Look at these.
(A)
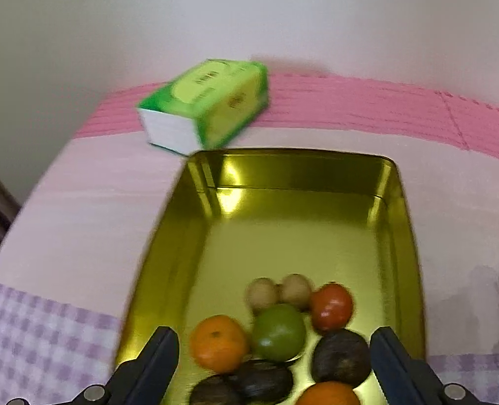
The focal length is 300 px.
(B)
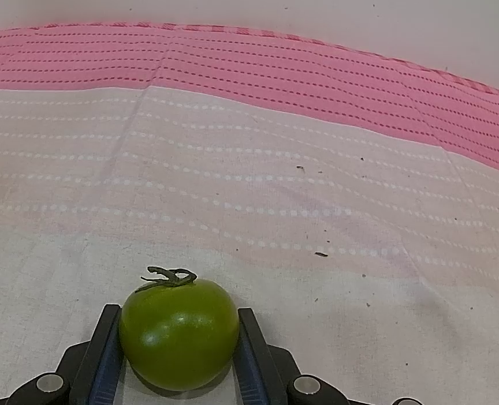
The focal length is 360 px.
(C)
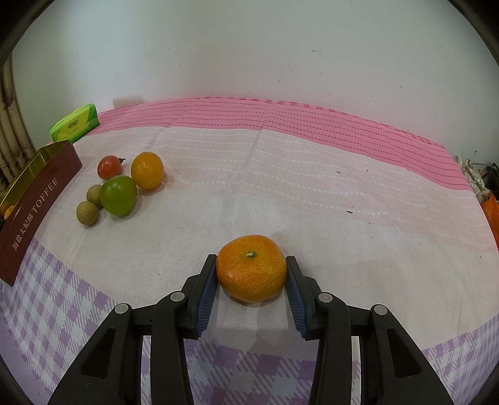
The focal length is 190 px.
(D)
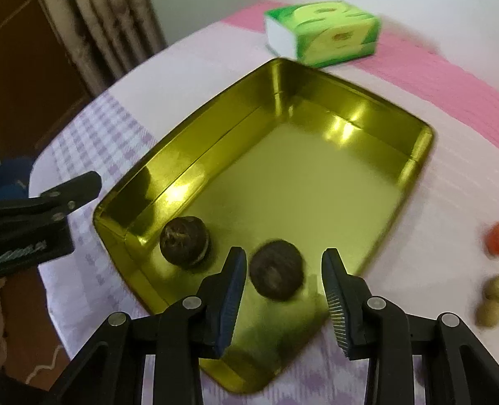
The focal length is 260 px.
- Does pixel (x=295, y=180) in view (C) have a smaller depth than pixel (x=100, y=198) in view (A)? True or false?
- true
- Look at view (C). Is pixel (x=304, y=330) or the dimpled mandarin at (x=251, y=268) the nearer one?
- pixel (x=304, y=330)
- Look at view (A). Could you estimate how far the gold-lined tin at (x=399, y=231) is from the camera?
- about 0.206 m
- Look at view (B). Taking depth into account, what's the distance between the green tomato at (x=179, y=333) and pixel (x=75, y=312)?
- about 0.052 m
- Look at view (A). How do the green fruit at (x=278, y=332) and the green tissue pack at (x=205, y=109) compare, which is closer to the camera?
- the green fruit
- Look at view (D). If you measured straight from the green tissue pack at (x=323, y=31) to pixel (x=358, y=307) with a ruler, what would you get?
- about 0.292 m
